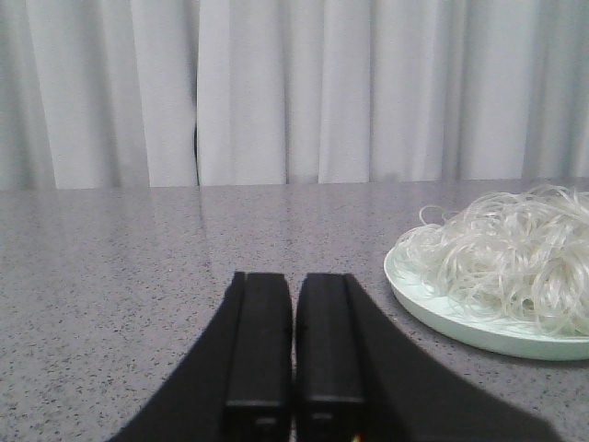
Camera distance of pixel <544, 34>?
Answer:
Approx. 0.688m
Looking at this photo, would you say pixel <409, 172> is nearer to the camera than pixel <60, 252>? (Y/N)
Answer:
N
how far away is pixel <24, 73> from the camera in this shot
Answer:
Approx. 0.712m
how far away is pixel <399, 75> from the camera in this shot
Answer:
Approx. 0.703m
